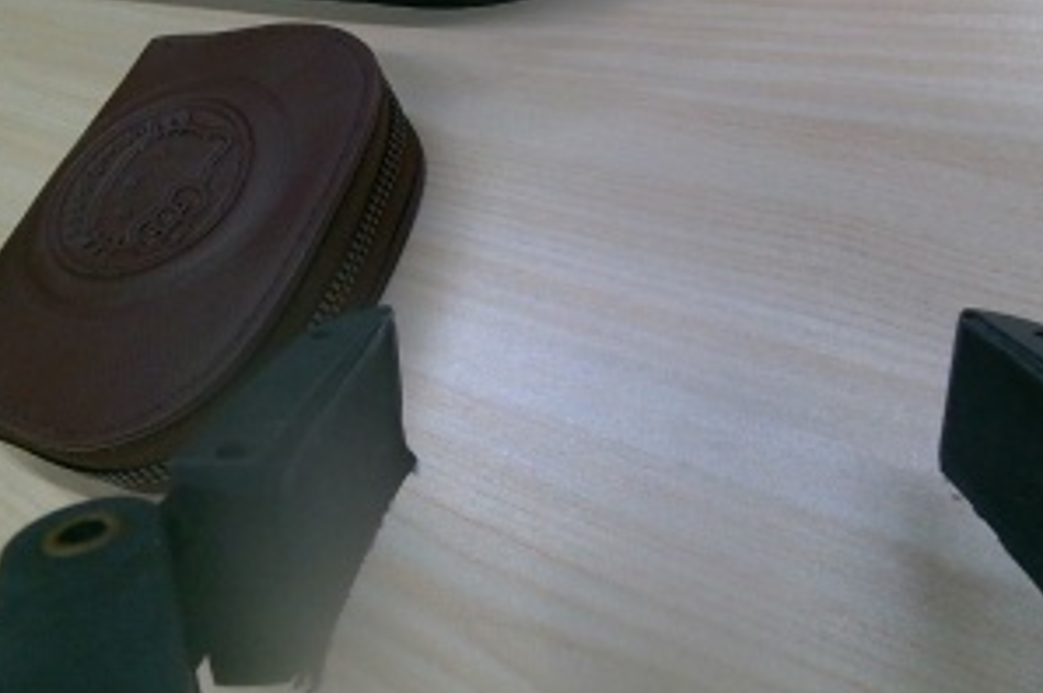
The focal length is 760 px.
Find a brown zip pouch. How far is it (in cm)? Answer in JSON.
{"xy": [211, 229], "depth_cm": 15.2}
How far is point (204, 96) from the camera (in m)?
0.175
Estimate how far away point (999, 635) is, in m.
0.114
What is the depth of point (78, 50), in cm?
24.4
